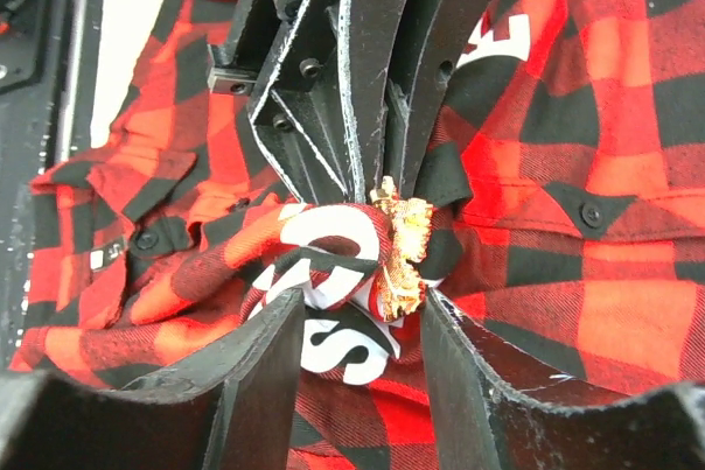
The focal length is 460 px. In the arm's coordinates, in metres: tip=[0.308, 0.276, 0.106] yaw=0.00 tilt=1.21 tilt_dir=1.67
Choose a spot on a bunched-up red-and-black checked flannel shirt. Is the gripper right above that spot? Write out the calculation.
Bunched-up red-and-black checked flannel shirt: pixel (584, 116)
Where the gripper would land: (372, 307)
Gap right in the image: about 0.094 m
Gap up in the image: about 0.100 m
Image right, in the arm's axes = (cos(yaw), sin(yaw)) = (cos(0.00), sin(0.00)) = (1.000, 0.000)
Image up, in the arm's axes = (-sin(yaw), cos(yaw)) = (0.000, 1.000)
Move = gap right * image right + gap up * image up = 0.094 * (1.000, 0.000) + 0.100 * (0.000, 1.000) = (0.094, 0.100) m
Target = tip + move = (0.308, 0.276) + (0.094, 0.100) = (0.402, 0.376) m
Distance to move = sqrt(0.094^2 + 0.100^2) = 0.137 m
Lined up (within 0.02 m)? 0.137 >= 0.02, so no
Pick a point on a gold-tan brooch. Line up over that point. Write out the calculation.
Gold-tan brooch: pixel (399, 287)
Where the gripper would land: (372, 307)
Gap right in the image: about 0.013 m
Gap up in the image: about 0.001 m
Image right, in the arm's axes = (cos(yaw), sin(yaw)) = (cos(0.00), sin(0.00)) = (1.000, 0.000)
Image up, in the arm's axes = (-sin(yaw), cos(yaw)) = (0.000, 1.000)
Move = gap right * image right + gap up * image up = 0.013 * (1.000, 0.000) + 0.001 * (0.000, 1.000) = (0.013, 0.001) m
Target = tip + move = (0.308, 0.276) + (0.013, 0.001) = (0.321, 0.277) m
Distance to move = sqrt(0.013^2 + 0.001^2) = 0.013 m
Lined up before the move (within 0.02 m)? 0.013 < 0.02, so yes
